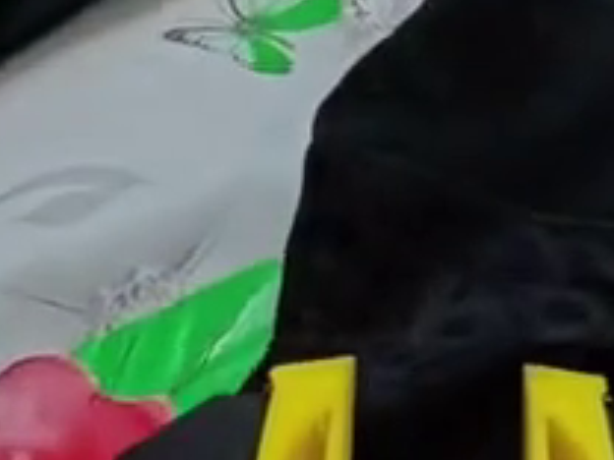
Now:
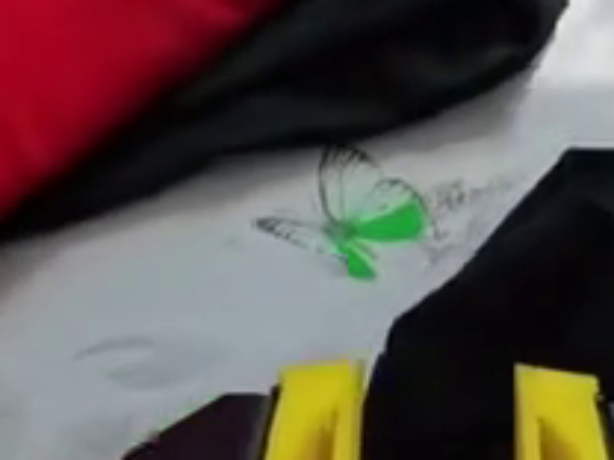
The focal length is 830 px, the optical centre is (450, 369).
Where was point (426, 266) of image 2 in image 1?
[346, 47]
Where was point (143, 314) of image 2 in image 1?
[56, 150]
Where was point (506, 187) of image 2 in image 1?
out of view
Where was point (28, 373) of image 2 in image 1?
out of view
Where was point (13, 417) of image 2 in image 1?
out of view
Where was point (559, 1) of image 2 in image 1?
out of view
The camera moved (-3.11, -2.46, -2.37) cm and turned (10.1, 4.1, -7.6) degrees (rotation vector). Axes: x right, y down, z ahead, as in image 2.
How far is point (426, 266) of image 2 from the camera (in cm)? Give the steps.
Match in image 1: (346, 47)
Lens distortion: too large to triangulate
Depth by eye ≈ 27.9 cm
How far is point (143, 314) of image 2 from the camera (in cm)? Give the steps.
Match in image 1: (56, 150)
Lens distortion: too large to triangulate
Depth by eye ≈ 25.9 cm
